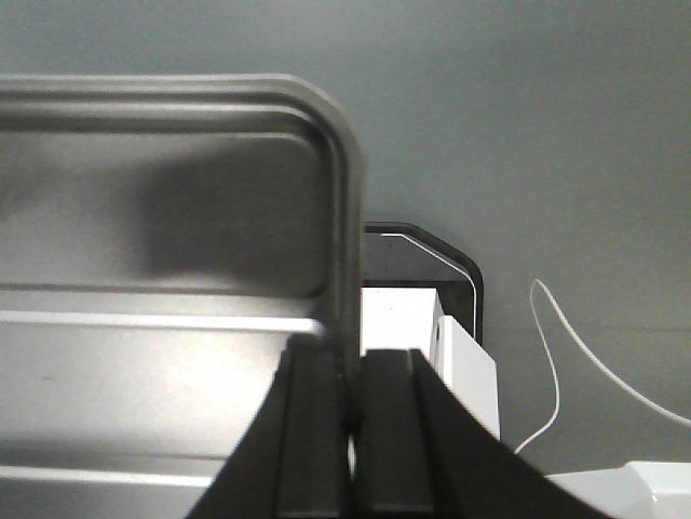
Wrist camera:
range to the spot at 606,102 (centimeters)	90.0
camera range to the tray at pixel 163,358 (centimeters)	15.1
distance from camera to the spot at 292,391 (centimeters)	10.3
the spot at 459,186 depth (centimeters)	91.8
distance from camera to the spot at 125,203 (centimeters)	14.2
